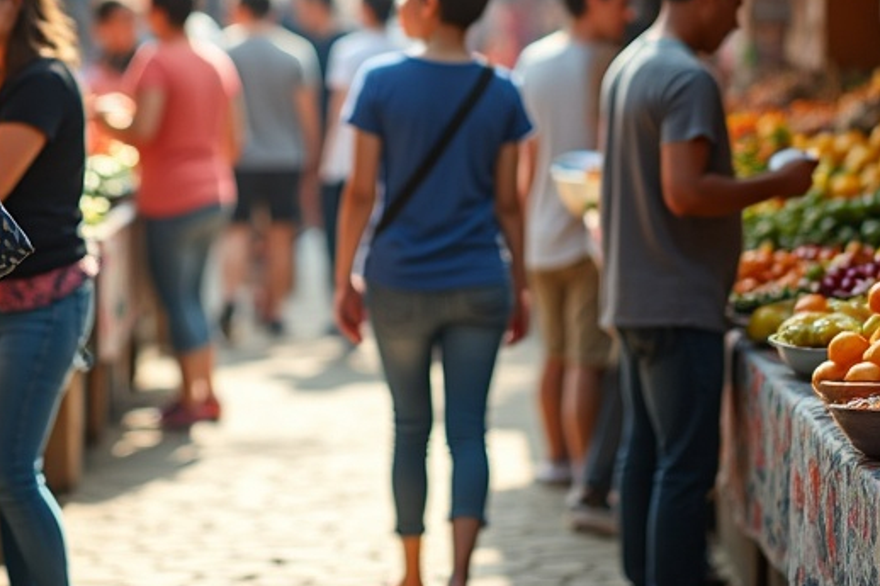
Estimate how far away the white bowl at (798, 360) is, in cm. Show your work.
Edge pixels: (769, 341), (826, 354)
True size ~ 15.7 cm
Apparent size = sqrt((826 - 769)**2 + (354 - 341)**2) = 58 px
Focal length ~ 2030 px
Distance = focal length * true size / apparent size = 2030 * 15.7 / 58 = 549.5 cm
